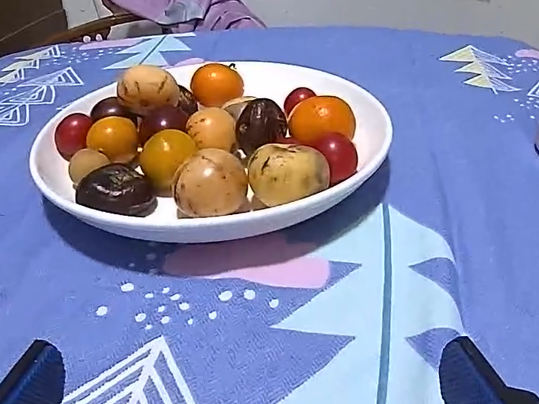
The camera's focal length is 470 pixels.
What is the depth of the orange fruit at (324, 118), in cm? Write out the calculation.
True size ≈ 4.4 cm
Opposite edges: (288, 121), (354, 116)
Size in the image = √((354 - 288)² + (121 - 116)²) = 66 px
Depth = focal length · true size / size in the image = 470 · 4.4 / 66 = 31.3 cm
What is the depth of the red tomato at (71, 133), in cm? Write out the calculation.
True size ≈ 3.4 cm
Opposite edges: (64, 157), (78, 112)
Size in the image = √((78 - 64)² + (157 - 112)²) = 47 px
Depth = focal length · true size / size in the image = 470 · 3.4 / 47 = 34.0 cm
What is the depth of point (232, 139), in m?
0.308
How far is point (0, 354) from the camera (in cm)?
20.6
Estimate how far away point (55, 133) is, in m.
0.326
